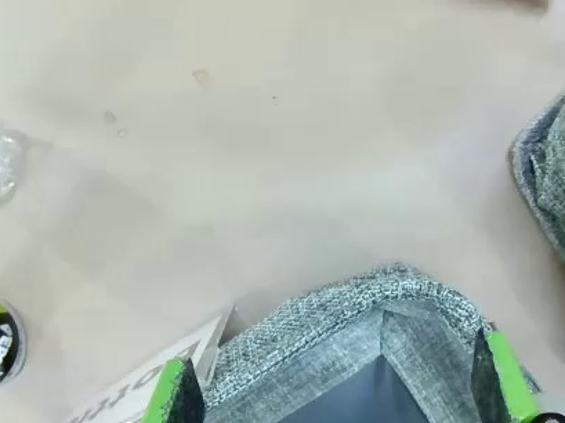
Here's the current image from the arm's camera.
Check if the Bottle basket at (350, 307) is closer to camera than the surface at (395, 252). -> Yes.
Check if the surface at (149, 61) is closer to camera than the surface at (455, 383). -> No.
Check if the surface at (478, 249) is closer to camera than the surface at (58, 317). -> Yes.
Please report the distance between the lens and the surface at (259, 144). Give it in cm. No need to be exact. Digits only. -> 26
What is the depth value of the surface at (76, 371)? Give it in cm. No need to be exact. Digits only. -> 26
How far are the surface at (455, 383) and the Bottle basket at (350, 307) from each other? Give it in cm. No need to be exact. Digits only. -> 9
